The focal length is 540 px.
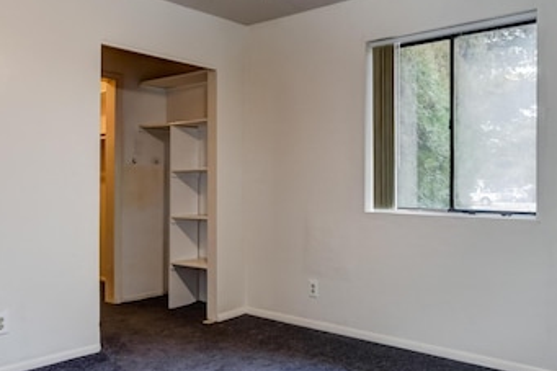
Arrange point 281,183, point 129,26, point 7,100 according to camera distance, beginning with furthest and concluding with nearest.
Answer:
point 281,183
point 129,26
point 7,100

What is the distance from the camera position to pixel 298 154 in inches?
172

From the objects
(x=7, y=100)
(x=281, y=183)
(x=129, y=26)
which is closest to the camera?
(x=7, y=100)

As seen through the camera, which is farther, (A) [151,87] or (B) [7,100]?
(A) [151,87]

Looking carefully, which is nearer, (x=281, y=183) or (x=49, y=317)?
(x=49, y=317)

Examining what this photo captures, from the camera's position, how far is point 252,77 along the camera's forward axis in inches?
184

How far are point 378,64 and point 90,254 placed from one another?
8.04 ft

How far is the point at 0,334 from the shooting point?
3168mm

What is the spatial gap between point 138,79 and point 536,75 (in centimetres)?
354

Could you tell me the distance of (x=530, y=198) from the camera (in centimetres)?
337

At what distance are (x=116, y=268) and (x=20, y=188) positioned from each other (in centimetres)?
202

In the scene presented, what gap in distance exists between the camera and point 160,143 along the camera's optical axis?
18.1ft

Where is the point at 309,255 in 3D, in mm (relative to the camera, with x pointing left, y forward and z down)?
(-242, 4314, 551)

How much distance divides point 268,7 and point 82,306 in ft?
8.43

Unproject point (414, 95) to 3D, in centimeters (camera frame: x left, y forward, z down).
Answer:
(-98, 394, -65)

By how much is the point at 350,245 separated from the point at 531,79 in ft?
5.45

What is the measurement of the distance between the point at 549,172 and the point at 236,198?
245 cm

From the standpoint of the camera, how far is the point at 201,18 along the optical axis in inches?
170

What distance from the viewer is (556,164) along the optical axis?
10.3ft

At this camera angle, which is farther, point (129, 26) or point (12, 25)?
point (129, 26)

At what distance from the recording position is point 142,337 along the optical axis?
13.1 feet

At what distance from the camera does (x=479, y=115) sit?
357cm

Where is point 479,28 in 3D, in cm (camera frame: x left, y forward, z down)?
(-130, 353, -102)
